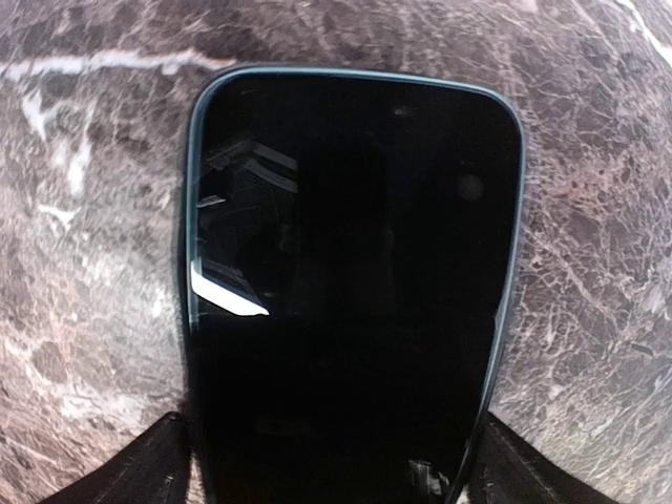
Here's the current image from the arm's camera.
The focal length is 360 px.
Input: Please tell me the depth of the spot at column 185, row 290 as seen from the camera.
[1] 8.9 centimetres
[2] 4.7 centimetres
Output: [1] 8.9 centimetres
Input: How far away does the spot at column 79, row 120 sit from the point where this was shot?
[1] 2.6 centimetres
[2] 3.8 centimetres
[3] 5.6 centimetres
[4] 8.3 centimetres
Output: [4] 8.3 centimetres
Input: Judging from the image, how far is the spot at column 29, row 196 from the spot at column 368, row 344?
[1] 7.6 centimetres
[2] 5.3 centimetres
[3] 11.1 centimetres
[4] 16.1 centimetres
Output: [3] 11.1 centimetres
